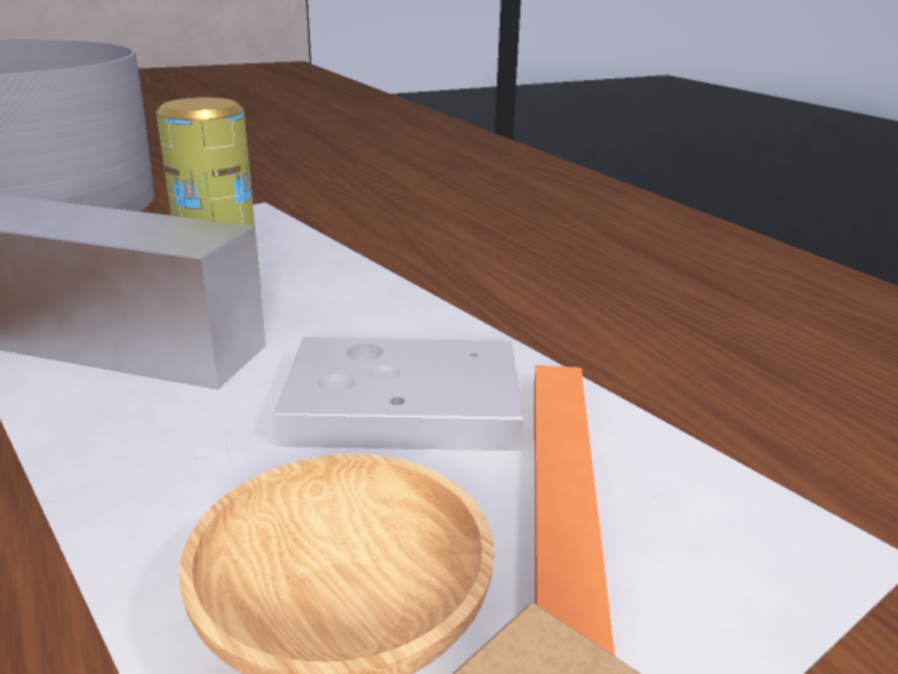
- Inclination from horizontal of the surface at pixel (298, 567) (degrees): 24 degrees
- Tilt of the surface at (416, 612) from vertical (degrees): 66 degrees
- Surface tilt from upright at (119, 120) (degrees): 1 degree
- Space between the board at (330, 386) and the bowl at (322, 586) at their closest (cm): 5 cm
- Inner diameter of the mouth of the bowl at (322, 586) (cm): 10 cm
